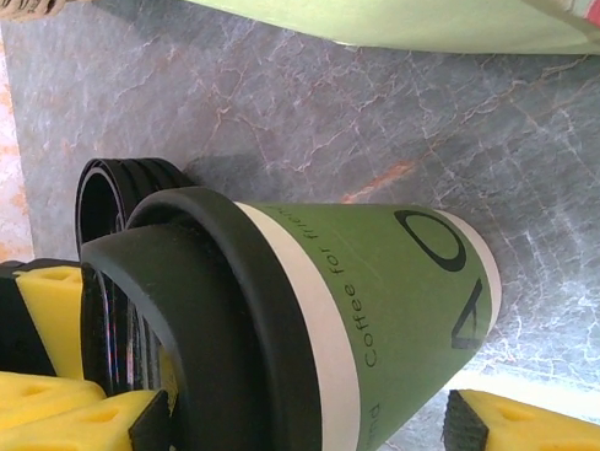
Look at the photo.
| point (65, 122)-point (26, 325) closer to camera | point (26, 325) |
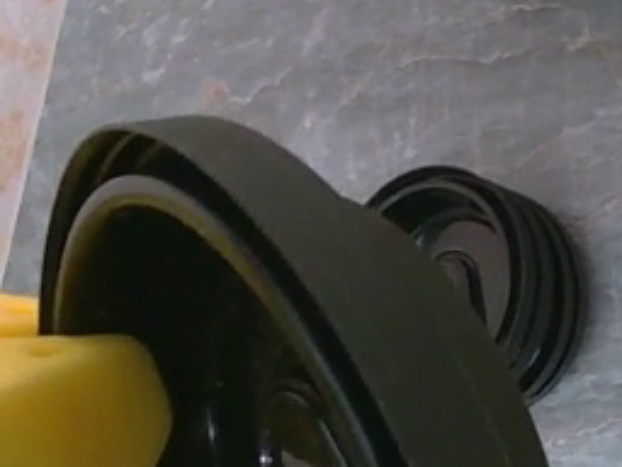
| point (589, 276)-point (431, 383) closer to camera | point (431, 383) |
